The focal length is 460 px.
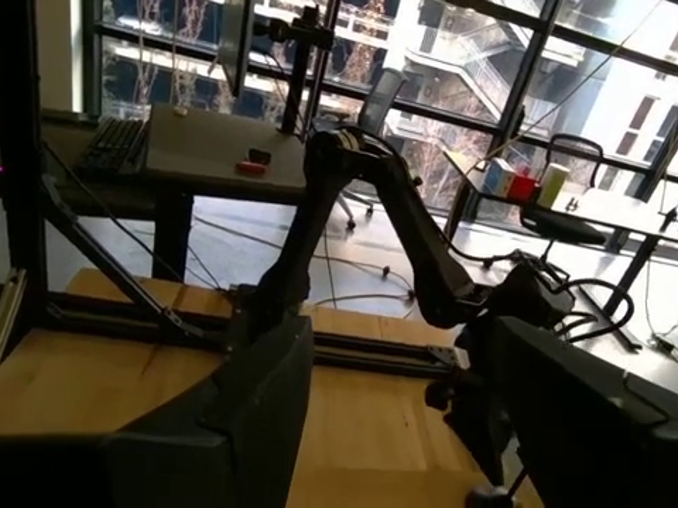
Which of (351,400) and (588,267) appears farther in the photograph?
(588,267)

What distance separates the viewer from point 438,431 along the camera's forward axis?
0.751m

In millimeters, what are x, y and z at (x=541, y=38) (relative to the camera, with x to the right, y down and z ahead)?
(1614, -1716, 3530)

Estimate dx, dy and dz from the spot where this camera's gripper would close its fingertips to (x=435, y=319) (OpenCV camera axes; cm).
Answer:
(10.3, 6.3, 45.3)

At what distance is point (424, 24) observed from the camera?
11.394 ft

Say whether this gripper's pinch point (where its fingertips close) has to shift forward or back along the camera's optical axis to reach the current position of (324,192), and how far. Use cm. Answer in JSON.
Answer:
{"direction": "forward", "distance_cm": 52.7}

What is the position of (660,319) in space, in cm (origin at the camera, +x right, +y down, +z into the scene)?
(242.1, 49.5, 327.8)

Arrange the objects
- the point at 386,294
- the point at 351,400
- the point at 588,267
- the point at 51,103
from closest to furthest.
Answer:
the point at 351,400
the point at 386,294
the point at 51,103
the point at 588,267

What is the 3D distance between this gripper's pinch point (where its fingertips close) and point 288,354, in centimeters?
3.6

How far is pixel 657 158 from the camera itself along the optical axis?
13.349 ft

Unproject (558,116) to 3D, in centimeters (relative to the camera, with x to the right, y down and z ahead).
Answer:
(190.4, -119.3, 384.0)

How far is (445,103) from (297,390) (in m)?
4.002

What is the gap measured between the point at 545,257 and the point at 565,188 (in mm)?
1007

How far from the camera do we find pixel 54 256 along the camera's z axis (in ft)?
2.691

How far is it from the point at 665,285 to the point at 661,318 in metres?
0.787

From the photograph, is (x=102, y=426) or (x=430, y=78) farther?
(x=430, y=78)

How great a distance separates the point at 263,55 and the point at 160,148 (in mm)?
2508

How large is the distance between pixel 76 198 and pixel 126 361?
0.469m

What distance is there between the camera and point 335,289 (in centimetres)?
270.2

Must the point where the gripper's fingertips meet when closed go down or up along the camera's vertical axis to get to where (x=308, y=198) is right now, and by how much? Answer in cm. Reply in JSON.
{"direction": "up", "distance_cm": 9.8}

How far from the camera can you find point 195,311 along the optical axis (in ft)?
2.875

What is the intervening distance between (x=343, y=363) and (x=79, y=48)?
3.444 metres

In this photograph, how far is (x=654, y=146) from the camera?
13.172 ft

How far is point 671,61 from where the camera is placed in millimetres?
3658

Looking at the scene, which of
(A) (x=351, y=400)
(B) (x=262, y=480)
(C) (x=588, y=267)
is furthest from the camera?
(C) (x=588, y=267)

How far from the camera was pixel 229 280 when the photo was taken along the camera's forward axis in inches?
101.18

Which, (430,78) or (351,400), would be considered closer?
(351,400)
